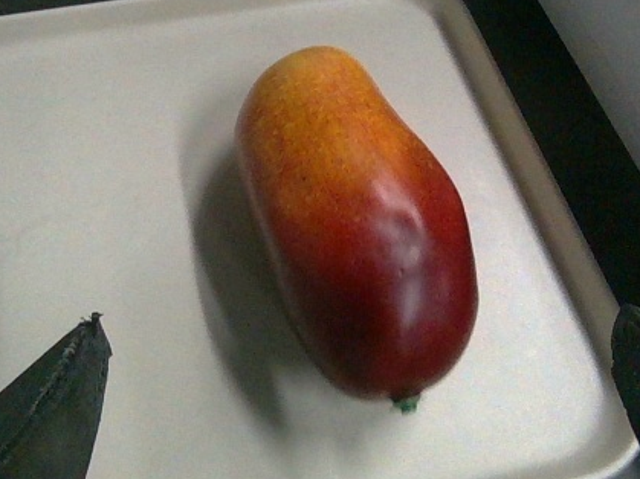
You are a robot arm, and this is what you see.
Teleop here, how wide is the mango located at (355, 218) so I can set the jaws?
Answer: 5.7 centimeters
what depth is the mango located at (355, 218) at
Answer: 16.0 centimeters
